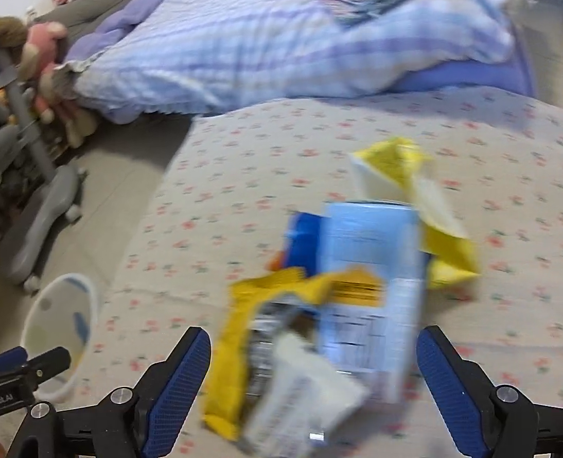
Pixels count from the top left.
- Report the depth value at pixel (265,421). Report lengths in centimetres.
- 17.3cm
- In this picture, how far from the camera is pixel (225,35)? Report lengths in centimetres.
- 52.8cm
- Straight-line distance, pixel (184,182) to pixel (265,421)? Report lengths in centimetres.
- 32.0cm
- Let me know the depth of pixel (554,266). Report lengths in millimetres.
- 192mm
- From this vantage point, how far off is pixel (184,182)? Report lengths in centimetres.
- 40.8cm
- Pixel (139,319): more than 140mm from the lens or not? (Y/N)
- Y
